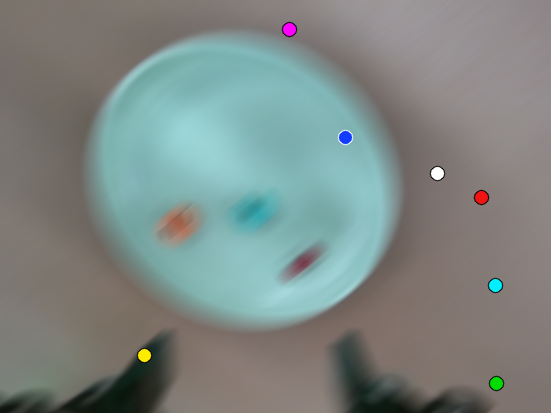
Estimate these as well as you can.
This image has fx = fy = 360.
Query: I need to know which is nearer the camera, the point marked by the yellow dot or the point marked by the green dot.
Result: The point marked by the yellow dot
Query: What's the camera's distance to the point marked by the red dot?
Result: Approximately 227 mm
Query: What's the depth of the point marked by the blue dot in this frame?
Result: Approximately 218 mm
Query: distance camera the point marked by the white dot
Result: Approximately 226 mm
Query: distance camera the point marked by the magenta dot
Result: Approximately 206 mm
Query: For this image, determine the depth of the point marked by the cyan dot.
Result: Approximately 252 mm
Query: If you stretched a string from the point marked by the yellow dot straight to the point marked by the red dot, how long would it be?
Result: Approximately 213 mm
